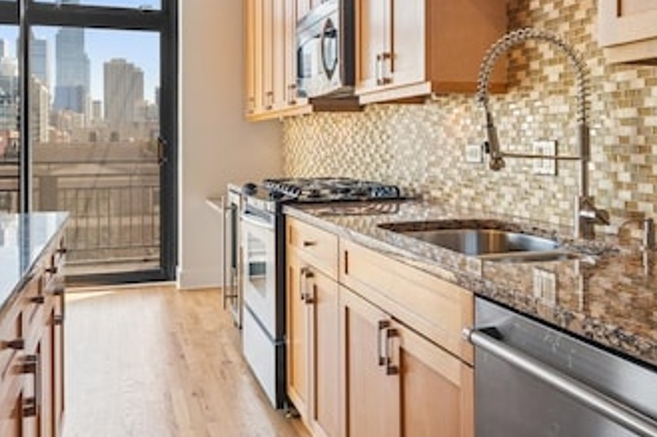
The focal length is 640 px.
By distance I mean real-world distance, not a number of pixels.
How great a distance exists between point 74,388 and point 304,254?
1.47 metres

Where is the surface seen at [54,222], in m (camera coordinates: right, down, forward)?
(-0.95, 0.01, 2.24)

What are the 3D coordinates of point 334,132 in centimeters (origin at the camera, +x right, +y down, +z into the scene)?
(4, -57, 414)

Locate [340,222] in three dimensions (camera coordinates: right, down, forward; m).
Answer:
(0.04, 0.01, 2.19)

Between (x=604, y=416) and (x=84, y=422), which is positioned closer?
(x=604, y=416)

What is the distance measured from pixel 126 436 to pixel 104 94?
324 cm

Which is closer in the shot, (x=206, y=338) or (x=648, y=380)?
(x=648, y=380)

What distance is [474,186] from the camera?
2501 mm

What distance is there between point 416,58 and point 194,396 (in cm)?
192

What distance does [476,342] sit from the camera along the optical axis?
1318 millimetres

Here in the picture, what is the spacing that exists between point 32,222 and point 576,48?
1870mm

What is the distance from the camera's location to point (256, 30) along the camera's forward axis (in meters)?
4.74

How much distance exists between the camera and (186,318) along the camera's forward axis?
4450 mm

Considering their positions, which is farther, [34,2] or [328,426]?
[34,2]

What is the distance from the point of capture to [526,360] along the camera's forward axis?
1169 mm

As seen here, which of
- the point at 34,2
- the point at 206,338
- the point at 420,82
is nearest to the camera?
the point at 420,82

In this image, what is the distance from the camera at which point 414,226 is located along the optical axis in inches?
84.1

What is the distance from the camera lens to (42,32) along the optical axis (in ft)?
16.3

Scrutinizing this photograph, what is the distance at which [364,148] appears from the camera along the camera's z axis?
11.9 ft

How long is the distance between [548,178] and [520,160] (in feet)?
0.54

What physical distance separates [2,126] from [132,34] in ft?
4.07

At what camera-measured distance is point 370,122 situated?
11.6 feet

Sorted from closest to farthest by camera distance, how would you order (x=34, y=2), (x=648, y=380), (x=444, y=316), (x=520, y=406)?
(x=648, y=380), (x=520, y=406), (x=444, y=316), (x=34, y=2)
